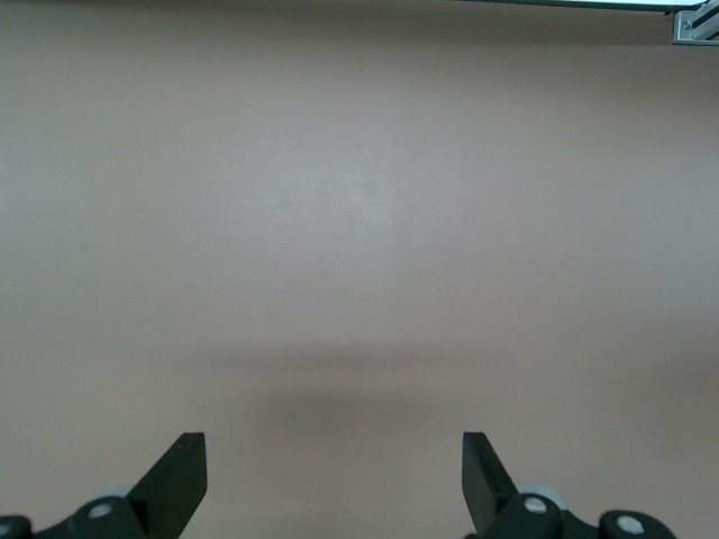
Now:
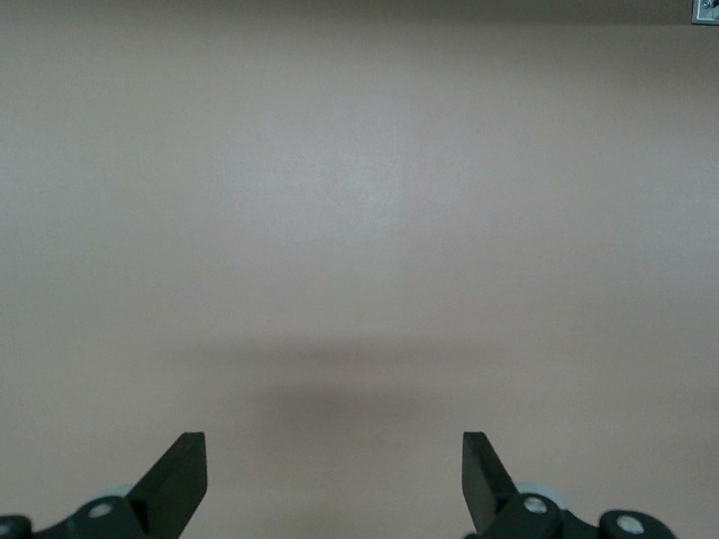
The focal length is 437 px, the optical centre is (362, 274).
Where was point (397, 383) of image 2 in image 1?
[391, 393]
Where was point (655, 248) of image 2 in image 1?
[641, 260]
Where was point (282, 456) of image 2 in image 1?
[280, 464]
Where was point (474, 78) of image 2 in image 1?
[464, 97]
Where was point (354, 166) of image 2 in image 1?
[348, 183]
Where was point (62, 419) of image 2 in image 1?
[66, 429]
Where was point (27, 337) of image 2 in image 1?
[33, 349]
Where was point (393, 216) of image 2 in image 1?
[386, 231]
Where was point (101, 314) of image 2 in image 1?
[104, 327]
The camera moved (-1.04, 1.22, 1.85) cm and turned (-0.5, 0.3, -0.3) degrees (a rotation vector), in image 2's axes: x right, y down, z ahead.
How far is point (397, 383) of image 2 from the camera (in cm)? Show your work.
In image 1: (391, 393)
Lens distortion: small
With the camera's turn undone = (391, 393) rotated by (0.5, -0.3, 0.3) degrees = (388, 389)
Parallax in x = 388 - 397 = -9 px, too small to triangulate
Depth: about 58.9 cm
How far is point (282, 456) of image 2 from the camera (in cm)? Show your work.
In image 1: (280, 464)
Lens distortion: small
With the camera's turn undone = (280, 464) rotated by (0.5, -0.3, 0.3) degrees = (277, 459)
Parallax in x = 277 - 282 = -5 px, too small to triangulate
Depth: about 58.9 cm
